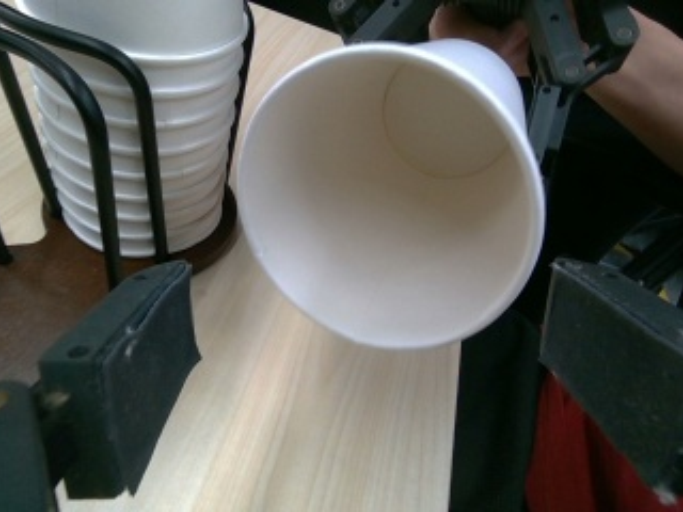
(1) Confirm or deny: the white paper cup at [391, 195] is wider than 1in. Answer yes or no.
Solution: Yes.
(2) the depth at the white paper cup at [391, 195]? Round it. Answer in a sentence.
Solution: In this image, the depth of the white paper cup at [391, 195] is roughly 7in.
